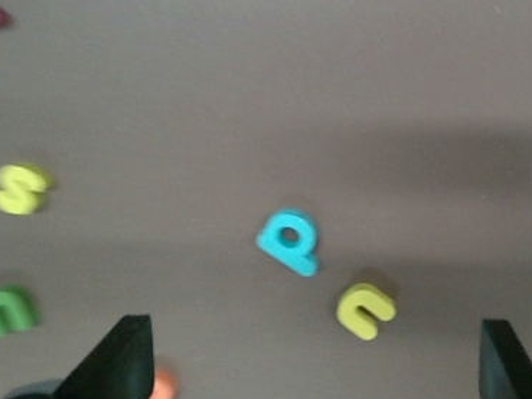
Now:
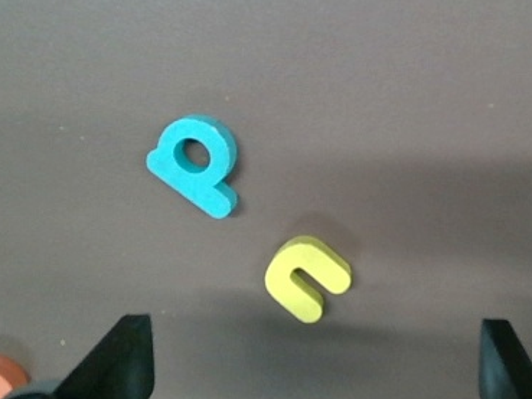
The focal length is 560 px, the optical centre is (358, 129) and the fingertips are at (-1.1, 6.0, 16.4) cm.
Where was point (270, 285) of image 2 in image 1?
[341, 318]
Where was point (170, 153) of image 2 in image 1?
[272, 236]
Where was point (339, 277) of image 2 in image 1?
[387, 310]
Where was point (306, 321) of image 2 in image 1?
[366, 339]
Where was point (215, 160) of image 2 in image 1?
[303, 239]
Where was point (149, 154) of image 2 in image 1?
[258, 237]
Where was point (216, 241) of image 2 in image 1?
[305, 291]
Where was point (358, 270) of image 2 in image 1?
[400, 304]
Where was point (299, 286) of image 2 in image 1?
[360, 317]
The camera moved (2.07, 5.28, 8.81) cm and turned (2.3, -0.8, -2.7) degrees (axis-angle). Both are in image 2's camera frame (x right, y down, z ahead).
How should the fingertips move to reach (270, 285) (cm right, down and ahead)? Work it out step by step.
In image 1: (341, 318)
Lens distortion: small
Corrected for the turn = (341, 318) rotated by (-2.3, 0.8, 2.7) degrees = (339, 342)
Shift in x = 339 − 270 = 69 px
Pixels from centre = 339 − 358 = -19 px
Depth = (focal length × move right − pixels from centre × move ahead) / shift = (560 × 2.07 − (-19) × 8.81) / 69 = (1159.2 − (-167.39)) / 69 = 1326.59 / 69 = 19.2 cm
Right of the camera = (x − centre x) × depth / focal length = (270 − 358) × 19.2 / 560 = -3.0 cm
Down from the camera = (y − centre y) × depth / focal length = (285 − 129) × 19.2 / 560 = 5.3 cm
Offset = (right, down, depth) − fingertips = (-3.0, 5.3, 19.2) − (-1.1, 6.0, 16.4) = (-1.9, -0.7, 2.8) cm
Would the fingertips close on that exact spot? no
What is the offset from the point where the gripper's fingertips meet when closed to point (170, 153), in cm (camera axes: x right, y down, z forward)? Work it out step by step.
In image 1: (272, 236)
Lens distortion: small
Corrected for the turn = (272, 236) rotated by (-2.3, 0.8, 2.7) degrees = (274, 255)
Shift in x = 274 − 170 = 104 px
Pixels from centre = 274 − 358 = -84 px
Depth = (focal length × move right − pixels from centre × move ahead) / shift = (560 × 2.07 − (-84) × 8.81) / 104 = (1159.2 − (-740.04)) / 104 = 1899.24 / 104 = 18.3 cm
Right of the camera = (x − centre x) × depth / focal length = (170 − 358) × 18.3 / 560 = -6.1 cm
Down from the camera = (y − centre y) × depth / focal length = (153 − 129) × 18.3 / 560 = 0.8 cm
Offset = (right, down, depth) − fingertips = (-6.1, 0.8, 18.3) − (-1.1, 6.0, 16.4) = (-5.0, -5.2, 1.9) cm
Would the fingertips close on that exact spot? no
